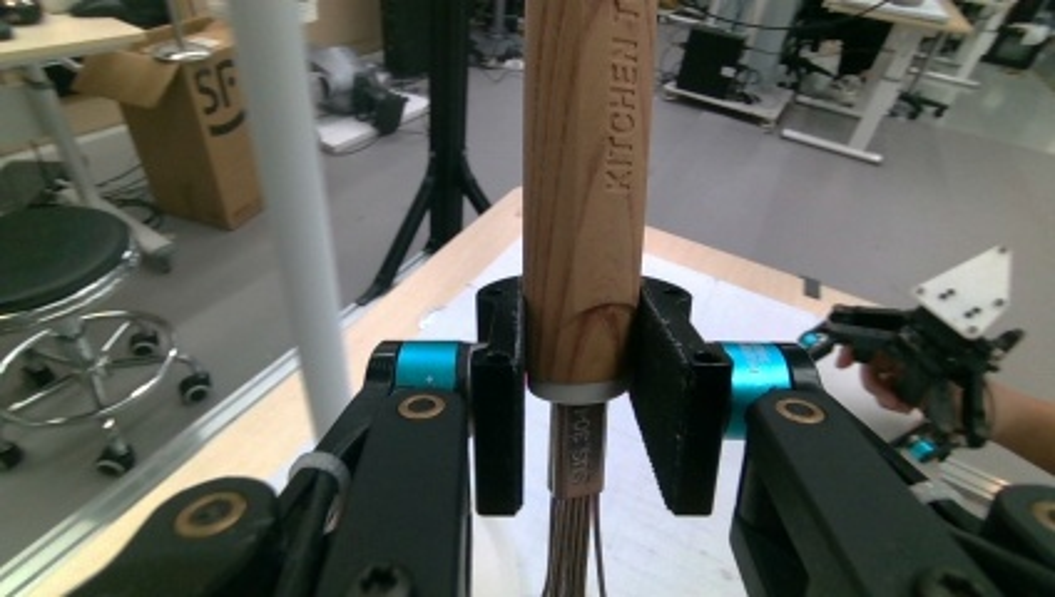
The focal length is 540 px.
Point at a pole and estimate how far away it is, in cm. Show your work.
Position in the image: (292, 202)
Opposite edges: (268, 220), (327, 211)
Apparent size = √((327 - 268)² + (220 - 211)²) = 60 px
True size ≈ 1.9 cm
Distance from the camera = focal length · true size / apparent size = 540 · 1.9 / 60 = 17.1 cm
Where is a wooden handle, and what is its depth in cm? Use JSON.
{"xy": [585, 187], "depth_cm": 7.9}
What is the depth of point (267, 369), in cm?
131.2
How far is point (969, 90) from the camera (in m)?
4.045
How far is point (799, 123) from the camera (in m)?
3.011
